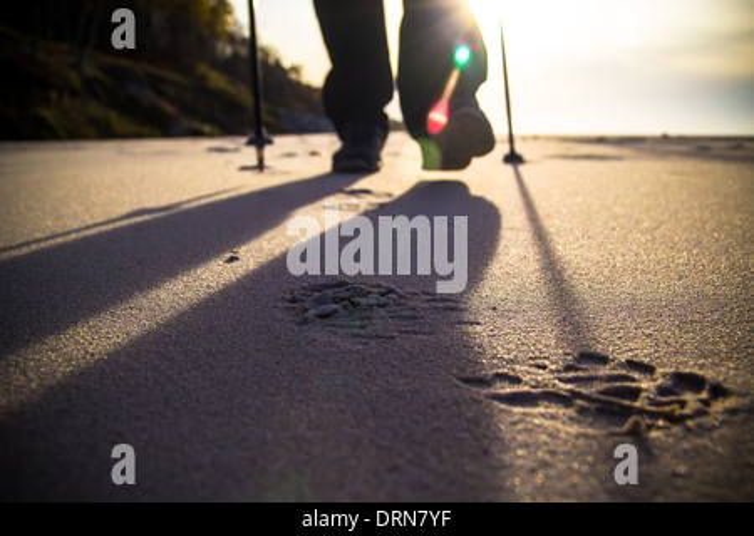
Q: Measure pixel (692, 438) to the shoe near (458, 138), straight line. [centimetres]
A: The distance separating pixel (692, 438) and the shoe near (458, 138) is roughly 75.1 centimetres.
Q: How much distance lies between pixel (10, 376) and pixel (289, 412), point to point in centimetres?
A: Pixel (10, 376) and pixel (289, 412) sit about 18.6 centimetres from each other.
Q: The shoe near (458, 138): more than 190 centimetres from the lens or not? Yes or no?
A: No.
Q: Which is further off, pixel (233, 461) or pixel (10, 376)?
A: Given pixel (233, 461) and pixel (10, 376), the farther one from the lens is pixel (10, 376).
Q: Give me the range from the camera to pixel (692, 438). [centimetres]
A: Measured from the camera, pixel (692, 438) is 36.7 centimetres away.
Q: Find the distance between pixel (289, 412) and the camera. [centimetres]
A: Pixel (289, 412) is at a depth of 38.4 centimetres.
